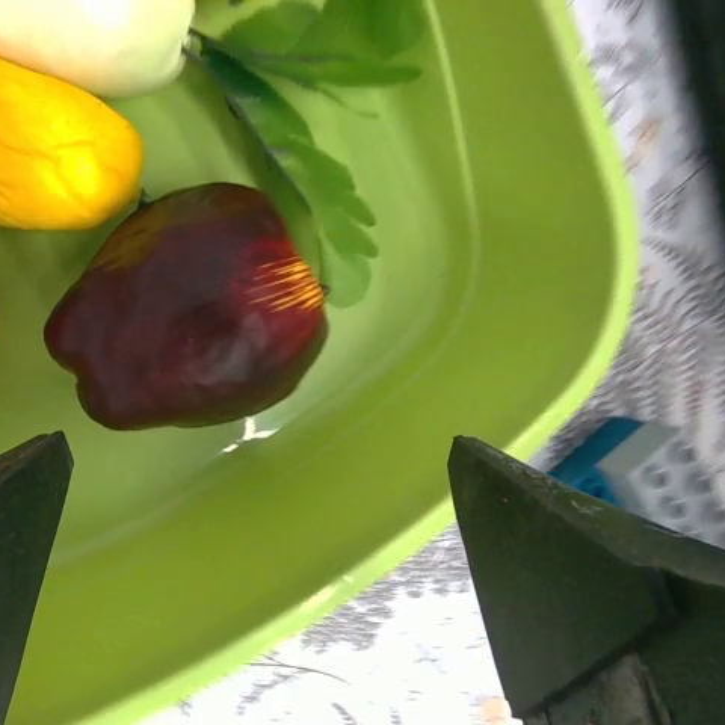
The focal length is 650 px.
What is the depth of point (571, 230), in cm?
20.3
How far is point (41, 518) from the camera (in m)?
0.132
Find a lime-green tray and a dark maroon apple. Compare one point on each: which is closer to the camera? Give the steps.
Lime-green tray: at (237, 521), depth ≈ 22.7 cm
Dark maroon apple: at (185, 325), depth ≈ 17.7 cm
Comparison: 17.7 < 22.7
Closer: dark maroon apple
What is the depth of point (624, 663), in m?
0.077
